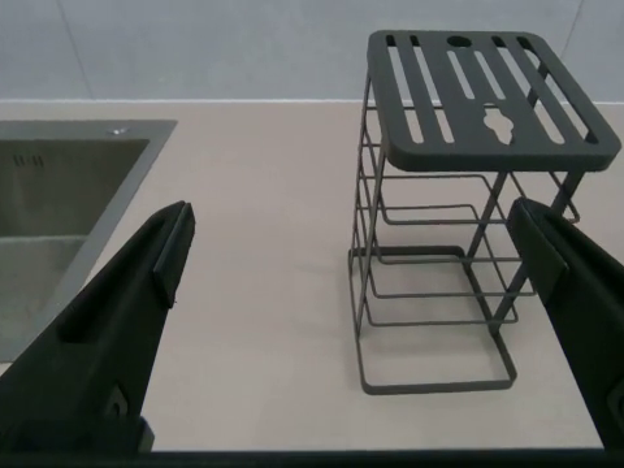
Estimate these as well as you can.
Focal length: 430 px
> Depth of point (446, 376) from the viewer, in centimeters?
31.3 cm
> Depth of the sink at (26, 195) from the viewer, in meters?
0.620 m
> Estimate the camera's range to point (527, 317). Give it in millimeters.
353 mm
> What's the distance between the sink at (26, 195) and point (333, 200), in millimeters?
452 mm
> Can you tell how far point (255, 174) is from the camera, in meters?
0.524 m
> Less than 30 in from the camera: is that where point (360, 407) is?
yes
